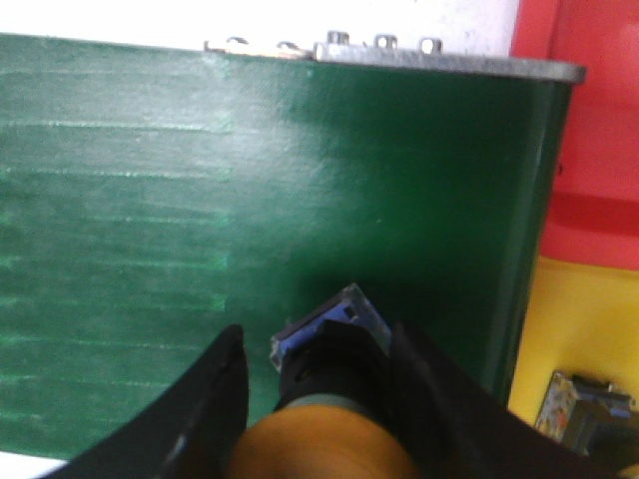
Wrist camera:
> is the surface at [46, 211] closer than 0.1 m to the camera
no
> Is the surface at [178, 318] nearer than 0.38 m to the camera or not?
yes
> What depth would a depth sensor at the camera report for the surface at [557, 411]? I need it in m. A rough figure will do. Number only.
0.22
> What's the range from the camera to the surface at [479, 182]? I need it in m. A rough figure will do. Number only.
0.15
> How far from the camera would you say the surface at [385, 119] is? I need it in m. A rough figure will do. Number only.
0.15
> Find the distance between the surface at [338, 298] and the surface at [46, 211]. I need it in m. A rough figure will do. Number only.
0.10
> What distance separates the surface at [241, 134] from the camera? I need it in m. A rough figure will do. Number only.
0.15
